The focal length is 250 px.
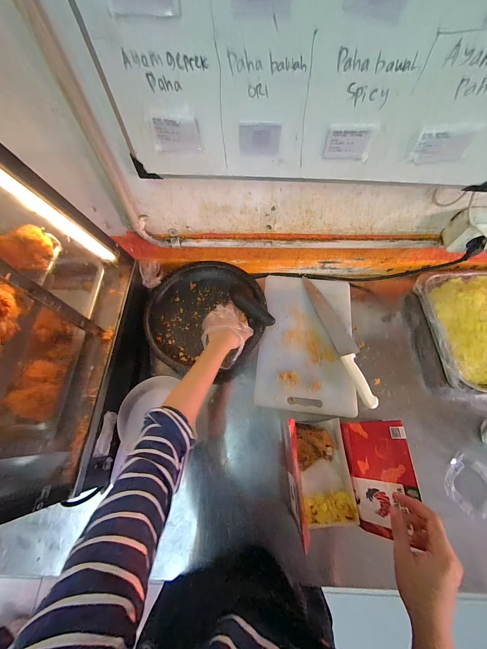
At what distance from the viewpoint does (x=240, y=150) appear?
1.263ft

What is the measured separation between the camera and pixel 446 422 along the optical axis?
543 mm

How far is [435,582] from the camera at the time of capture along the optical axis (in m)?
0.278

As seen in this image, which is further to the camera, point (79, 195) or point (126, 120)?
point (79, 195)

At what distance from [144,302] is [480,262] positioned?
2.978 ft

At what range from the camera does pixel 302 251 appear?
0.622m

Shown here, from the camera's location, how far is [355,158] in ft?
1.249

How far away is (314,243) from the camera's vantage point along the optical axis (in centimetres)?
56.9

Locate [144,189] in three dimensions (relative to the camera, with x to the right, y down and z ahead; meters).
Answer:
(-0.189, -0.258, 0.468)

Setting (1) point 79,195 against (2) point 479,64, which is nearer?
(2) point 479,64

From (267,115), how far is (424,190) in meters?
0.323

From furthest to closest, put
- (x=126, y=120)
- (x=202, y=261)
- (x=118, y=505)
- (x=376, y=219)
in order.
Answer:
(x=202, y=261) > (x=376, y=219) > (x=126, y=120) > (x=118, y=505)

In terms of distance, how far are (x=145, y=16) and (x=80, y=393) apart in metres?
0.535

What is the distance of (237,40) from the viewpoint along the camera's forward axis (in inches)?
10.88

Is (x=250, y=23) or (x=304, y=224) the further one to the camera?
(x=304, y=224)

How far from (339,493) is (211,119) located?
0.664 metres

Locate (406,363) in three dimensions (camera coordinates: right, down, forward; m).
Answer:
(0.404, 0.097, 0.606)

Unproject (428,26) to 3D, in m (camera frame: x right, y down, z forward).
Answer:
(0.196, -0.316, 0.260)

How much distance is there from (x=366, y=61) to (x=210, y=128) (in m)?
0.206

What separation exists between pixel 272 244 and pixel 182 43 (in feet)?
1.145

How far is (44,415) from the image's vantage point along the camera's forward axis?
427 mm

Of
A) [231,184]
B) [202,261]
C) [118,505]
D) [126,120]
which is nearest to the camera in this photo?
[118,505]

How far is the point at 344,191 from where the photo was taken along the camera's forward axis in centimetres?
45.9
